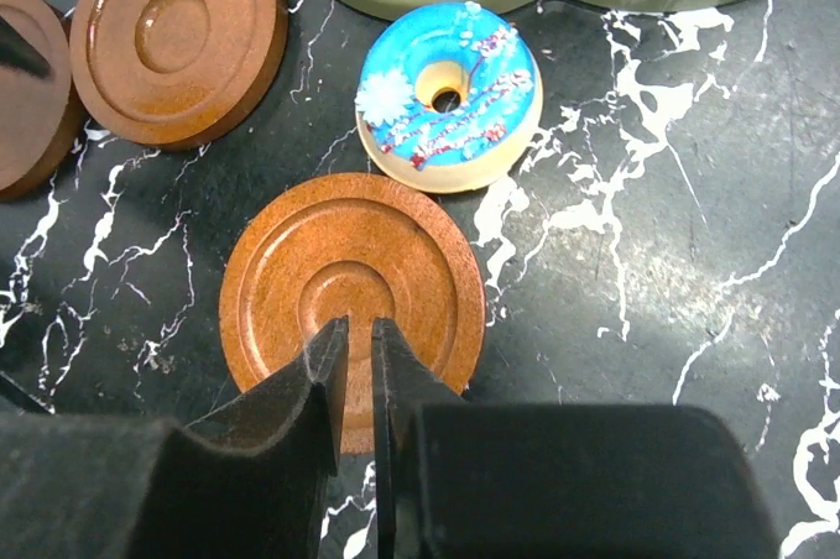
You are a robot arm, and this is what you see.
Q: Can you confirm whether the blue donut is narrower than 100 millimetres? Reply YES or NO.
A: YES
Q: Relative to the photo, should the brown saucer seen at 351,249 be pushed down or up so it arrives at the blue donut?
A: up
